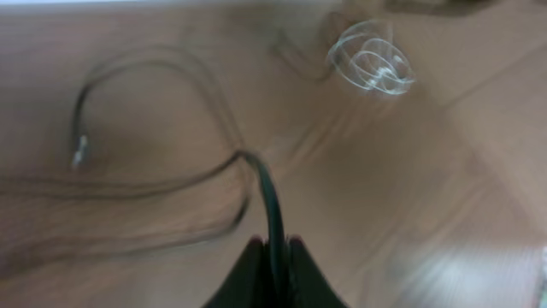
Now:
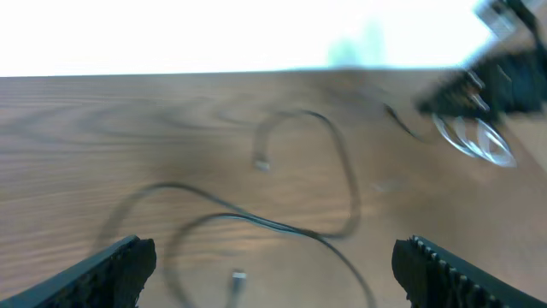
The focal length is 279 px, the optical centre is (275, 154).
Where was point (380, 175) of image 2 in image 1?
[269, 131]
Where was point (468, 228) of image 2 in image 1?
[373, 171]
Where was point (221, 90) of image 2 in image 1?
out of view
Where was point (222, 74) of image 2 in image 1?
out of view
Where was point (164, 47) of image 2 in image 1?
out of view
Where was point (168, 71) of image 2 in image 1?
out of view
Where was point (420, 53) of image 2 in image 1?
out of view
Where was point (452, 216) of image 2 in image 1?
[356, 162]
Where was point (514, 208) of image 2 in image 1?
[410, 138]
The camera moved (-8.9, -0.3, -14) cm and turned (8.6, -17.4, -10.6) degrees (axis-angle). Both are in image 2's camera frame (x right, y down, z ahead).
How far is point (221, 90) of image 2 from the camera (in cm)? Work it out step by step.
Same point in image 1: out of view, so can't triangulate
Depth ~ 53.8 cm
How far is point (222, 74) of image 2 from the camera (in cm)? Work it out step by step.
Same point in image 1: out of view, so can't triangulate
Depth ~ 55.9 cm
